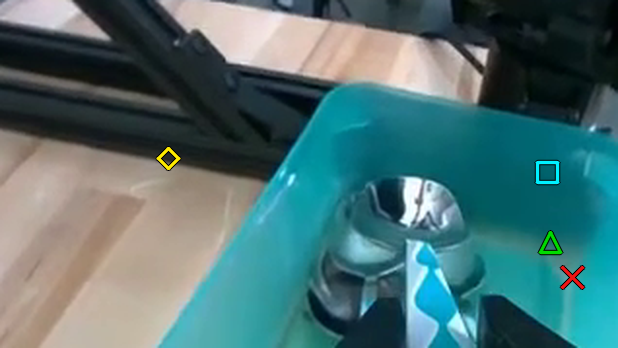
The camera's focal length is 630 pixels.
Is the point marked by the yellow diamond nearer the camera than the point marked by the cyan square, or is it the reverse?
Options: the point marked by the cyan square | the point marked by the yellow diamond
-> the point marked by the cyan square
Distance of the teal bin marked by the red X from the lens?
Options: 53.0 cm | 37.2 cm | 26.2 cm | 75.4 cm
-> 26.2 cm
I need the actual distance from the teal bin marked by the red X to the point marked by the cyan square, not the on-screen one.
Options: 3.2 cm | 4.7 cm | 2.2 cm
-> 4.7 cm
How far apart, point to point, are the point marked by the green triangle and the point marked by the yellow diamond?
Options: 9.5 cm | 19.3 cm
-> 19.3 cm
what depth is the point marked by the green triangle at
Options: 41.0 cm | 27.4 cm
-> 27.4 cm
